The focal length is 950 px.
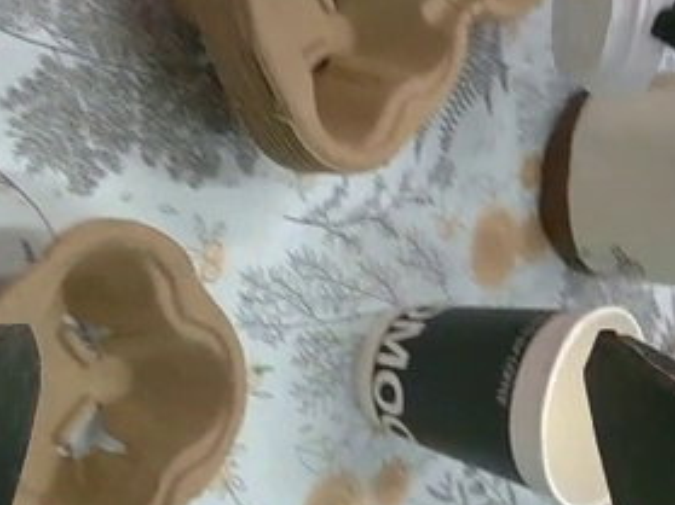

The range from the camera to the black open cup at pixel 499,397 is 38 cm.
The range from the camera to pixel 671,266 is 52 cm.
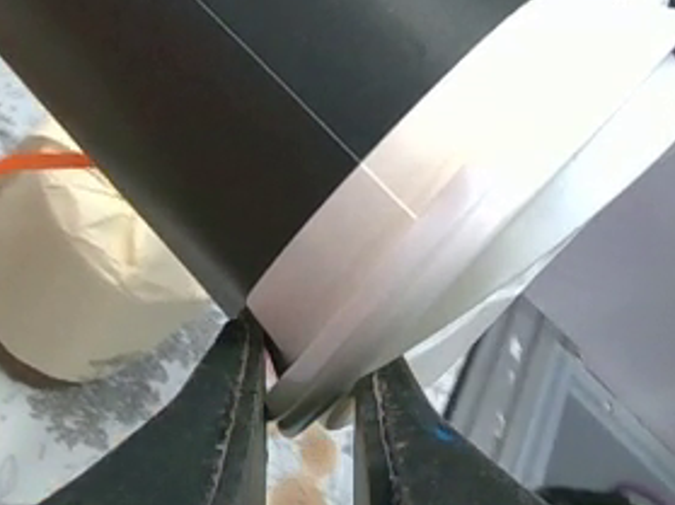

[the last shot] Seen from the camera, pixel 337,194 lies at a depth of 11 cm.
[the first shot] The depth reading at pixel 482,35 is 50 cm.
